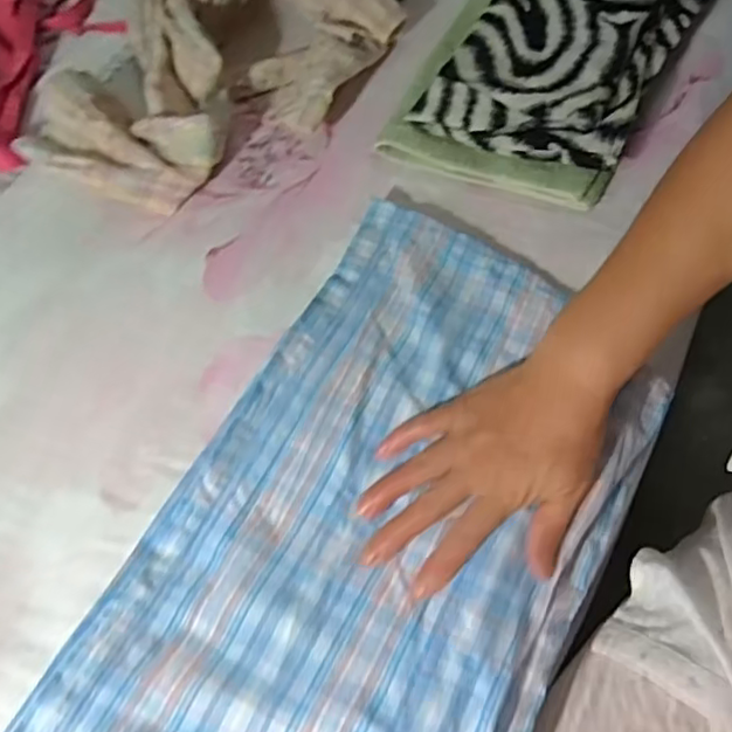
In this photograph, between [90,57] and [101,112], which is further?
[90,57]

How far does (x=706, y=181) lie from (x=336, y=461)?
27.0cm

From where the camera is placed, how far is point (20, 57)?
27.14 inches

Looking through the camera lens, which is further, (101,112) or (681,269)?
(101,112)

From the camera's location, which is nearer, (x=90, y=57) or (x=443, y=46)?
(x=443, y=46)

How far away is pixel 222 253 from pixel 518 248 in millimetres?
218

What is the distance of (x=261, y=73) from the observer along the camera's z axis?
2.048ft

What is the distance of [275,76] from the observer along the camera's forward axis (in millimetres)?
629

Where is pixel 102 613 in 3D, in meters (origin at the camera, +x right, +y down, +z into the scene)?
(-0.143, 0.139, 0.446)

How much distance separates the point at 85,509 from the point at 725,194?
423mm

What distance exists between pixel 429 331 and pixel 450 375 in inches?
1.35

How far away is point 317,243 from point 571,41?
242 millimetres

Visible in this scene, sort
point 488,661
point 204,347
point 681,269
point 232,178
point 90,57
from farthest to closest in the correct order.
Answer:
point 90,57 → point 232,178 → point 204,347 → point 488,661 → point 681,269

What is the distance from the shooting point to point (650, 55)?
50.1 centimetres

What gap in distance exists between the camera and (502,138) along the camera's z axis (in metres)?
0.502

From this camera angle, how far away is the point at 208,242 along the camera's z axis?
1.820 feet

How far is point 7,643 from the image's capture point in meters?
0.459

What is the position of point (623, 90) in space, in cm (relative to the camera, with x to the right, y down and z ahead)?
(19.4, -20.8, 50.0)

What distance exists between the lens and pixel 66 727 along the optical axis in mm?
423

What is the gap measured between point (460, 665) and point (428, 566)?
0.055 metres

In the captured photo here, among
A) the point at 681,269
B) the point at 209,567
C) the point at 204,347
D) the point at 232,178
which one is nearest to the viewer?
the point at 681,269

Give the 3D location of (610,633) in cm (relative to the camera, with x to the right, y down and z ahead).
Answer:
(15.0, 16.2, 41.9)

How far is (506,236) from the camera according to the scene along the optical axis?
1.625ft
